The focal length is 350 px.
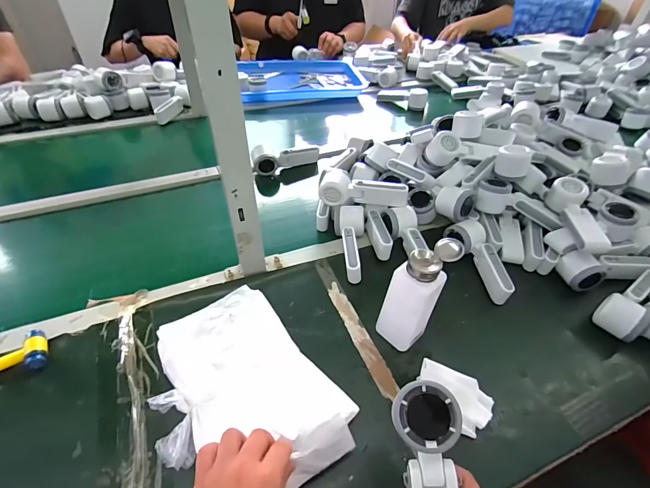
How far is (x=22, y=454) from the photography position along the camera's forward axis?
1.508 ft

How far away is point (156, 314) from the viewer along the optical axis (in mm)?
535

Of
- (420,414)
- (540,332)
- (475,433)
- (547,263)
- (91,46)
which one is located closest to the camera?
(420,414)

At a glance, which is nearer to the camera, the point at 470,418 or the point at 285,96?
the point at 470,418

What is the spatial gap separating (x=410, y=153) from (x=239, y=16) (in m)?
1.262

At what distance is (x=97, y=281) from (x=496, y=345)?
0.683m

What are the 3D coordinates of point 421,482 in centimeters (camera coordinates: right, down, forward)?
(8.3, 20.6, 30.2)

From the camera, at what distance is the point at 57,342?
512 mm

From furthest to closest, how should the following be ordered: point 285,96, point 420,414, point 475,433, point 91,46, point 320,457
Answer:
1. point 91,46
2. point 285,96
3. point 475,433
4. point 320,457
5. point 420,414

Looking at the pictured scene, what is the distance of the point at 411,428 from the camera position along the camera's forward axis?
305 mm

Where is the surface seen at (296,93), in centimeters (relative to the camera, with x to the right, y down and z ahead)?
(-9.6, -50.0, 116.7)

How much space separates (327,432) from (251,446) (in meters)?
0.094

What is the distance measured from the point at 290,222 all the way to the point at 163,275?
270 mm

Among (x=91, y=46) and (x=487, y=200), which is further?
(x=91, y=46)

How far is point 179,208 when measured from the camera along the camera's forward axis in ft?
2.410

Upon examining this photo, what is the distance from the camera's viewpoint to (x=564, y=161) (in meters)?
0.756

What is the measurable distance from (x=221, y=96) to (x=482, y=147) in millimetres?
557

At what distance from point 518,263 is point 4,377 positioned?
2.688 feet

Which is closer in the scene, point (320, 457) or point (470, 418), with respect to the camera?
point (320, 457)

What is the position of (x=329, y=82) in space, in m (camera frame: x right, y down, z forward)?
(0.016, -0.571, 1.239)

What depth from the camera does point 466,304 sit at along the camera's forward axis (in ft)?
1.942

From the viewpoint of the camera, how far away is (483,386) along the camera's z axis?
48.7cm

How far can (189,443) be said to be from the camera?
0.391 metres
